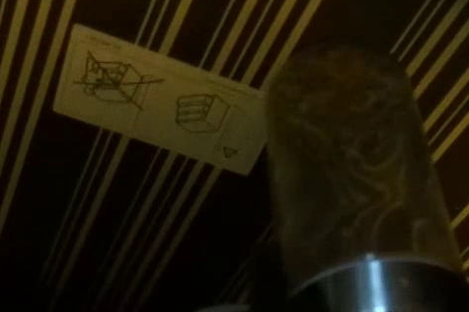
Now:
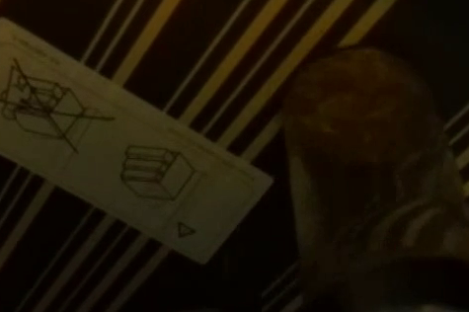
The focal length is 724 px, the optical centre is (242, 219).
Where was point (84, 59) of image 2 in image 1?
[137, 41]
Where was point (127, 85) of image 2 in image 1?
[170, 54]
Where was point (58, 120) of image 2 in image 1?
[125, 89]
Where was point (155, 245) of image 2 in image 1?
[209, 167]
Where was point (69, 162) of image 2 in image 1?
[137, 117]
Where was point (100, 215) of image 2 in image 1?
[165, 153]
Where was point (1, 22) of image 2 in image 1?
[75, 27]
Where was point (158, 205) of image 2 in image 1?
[207, 137]
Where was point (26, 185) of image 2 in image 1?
[109, 141]
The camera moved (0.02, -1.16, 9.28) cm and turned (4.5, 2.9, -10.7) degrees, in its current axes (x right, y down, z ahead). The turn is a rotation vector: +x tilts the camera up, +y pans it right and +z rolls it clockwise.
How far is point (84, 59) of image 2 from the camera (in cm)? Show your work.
Match in image 1: (137, 41)
Lens distortion: small
With the camera's turn undone = (137, 41) rotated by (-4.5, -2.9, 10.7) degrees = (131, 79)
Disparity in x = 131 - 84 = 47 px
Pixels from centre = 131 - 242 = -111 px
Depth = (focal length × move right - pixels from centre × move ahead) / disparity = (724 × 0.02 - (-111) × 9.28) / 47 = (14.48 - (-1030.08)) / 47 = 1044.56 / 47 = 22.2 cm
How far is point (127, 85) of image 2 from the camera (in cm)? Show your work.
Match in image 1: (170, 54)
Lens distortion: small
With the camera's turn undone = (170, 54) rotated by (-4.5, -2.9, 10.7) degrees = (161, 98)
Disparity in x = 161 - 127 = 34 px
Pixels from centre = 161 - 242 = -81 px
Depth = (focal length × move right - pixels from centre × move ahead) / disparity = (724 × 0.02 - (-81) × 9.28) / 34 = (14.48 - (-751.68)) / 34 = 766.16 / 34 = 22.5 cm
